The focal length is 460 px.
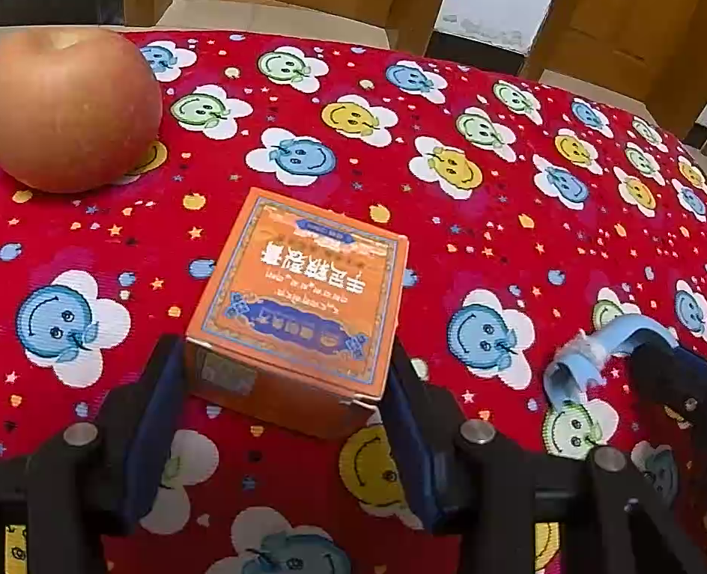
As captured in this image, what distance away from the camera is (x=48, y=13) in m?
1.051

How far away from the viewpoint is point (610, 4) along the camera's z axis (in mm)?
1336

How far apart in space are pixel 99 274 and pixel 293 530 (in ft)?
0.336

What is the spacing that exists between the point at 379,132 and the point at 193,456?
16.4 cm

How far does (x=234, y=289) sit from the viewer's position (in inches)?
3.89

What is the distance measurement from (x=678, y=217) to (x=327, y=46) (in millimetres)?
255

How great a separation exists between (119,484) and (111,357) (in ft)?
0.237

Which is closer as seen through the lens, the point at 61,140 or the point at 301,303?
the point at 301,303

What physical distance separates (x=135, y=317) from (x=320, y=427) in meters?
0.068

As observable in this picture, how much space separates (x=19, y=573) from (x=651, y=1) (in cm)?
215.8

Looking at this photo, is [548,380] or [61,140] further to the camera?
[548,380]

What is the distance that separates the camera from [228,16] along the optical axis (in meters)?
1.283

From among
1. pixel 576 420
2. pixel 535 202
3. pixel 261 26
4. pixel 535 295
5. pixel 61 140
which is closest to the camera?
pixel 61 140

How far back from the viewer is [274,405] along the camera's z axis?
11.1 cm

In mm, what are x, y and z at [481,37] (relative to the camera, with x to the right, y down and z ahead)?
(438, -779, 1285)

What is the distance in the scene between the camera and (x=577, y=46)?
1.508m

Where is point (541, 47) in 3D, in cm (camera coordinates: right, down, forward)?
(66.3, -77.0, 131.0)

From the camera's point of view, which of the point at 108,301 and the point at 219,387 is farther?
the point at 108,301

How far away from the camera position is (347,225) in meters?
0.117

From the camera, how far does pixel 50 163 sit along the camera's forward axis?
0.129 meters

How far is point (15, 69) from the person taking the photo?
111mm

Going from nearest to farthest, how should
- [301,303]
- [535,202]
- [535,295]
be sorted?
1. [301,303]
2. [535,295]
3. [535,202]

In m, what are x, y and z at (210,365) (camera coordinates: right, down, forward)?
(-0.032, 0.018, 0.099)
